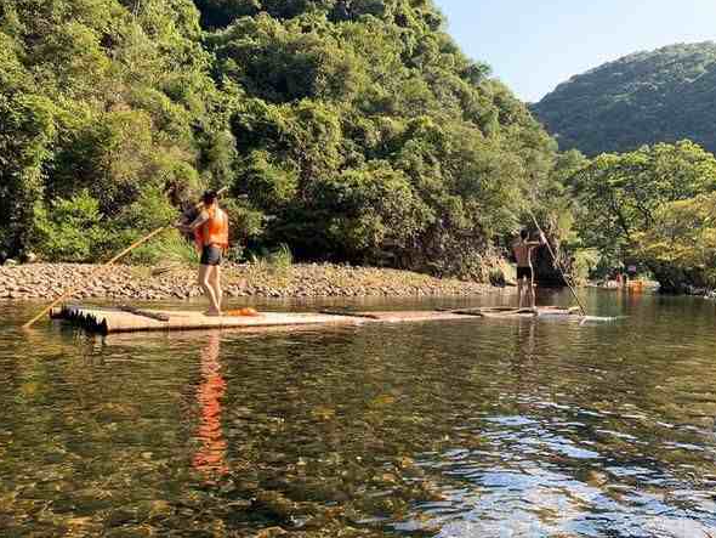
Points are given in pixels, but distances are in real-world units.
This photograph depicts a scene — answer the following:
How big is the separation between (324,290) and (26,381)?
26765 millimetres

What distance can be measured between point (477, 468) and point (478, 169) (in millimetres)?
50993

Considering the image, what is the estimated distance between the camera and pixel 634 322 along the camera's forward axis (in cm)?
1951

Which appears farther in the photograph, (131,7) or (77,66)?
(131,7)

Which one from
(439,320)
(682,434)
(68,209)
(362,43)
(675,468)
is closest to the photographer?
(675,468)

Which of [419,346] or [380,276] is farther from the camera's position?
[380,276]

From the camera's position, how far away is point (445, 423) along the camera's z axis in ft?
20.8

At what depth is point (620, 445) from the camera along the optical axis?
5838 millimetres

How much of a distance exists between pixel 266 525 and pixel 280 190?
42.9 m

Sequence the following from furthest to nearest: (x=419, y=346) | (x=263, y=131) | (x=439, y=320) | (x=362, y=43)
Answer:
1. (x=362, y=43)
2. (x=263, y=131)
3. (x=439, y=320)
4. (x=419, y=346)

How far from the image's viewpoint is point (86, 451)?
5.00 metres

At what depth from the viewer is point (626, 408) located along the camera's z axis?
7.31 metres

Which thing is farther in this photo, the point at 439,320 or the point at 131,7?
the point at 131,7

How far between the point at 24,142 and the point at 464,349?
26.3m

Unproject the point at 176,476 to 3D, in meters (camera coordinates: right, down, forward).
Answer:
(-1.32, 1.51, 4.52)

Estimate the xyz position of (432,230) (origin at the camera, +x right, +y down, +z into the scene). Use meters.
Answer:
(6.24, -3.25, 51.62)

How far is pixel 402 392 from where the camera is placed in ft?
25.1

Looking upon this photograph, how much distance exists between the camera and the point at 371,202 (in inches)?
1791

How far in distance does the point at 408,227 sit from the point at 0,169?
1079 inches

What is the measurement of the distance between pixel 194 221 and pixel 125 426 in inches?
266

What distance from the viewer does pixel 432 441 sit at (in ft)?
18.7

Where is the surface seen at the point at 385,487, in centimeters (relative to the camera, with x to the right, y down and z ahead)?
(20, 160, 454)

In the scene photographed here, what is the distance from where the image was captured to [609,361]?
36.1 ft
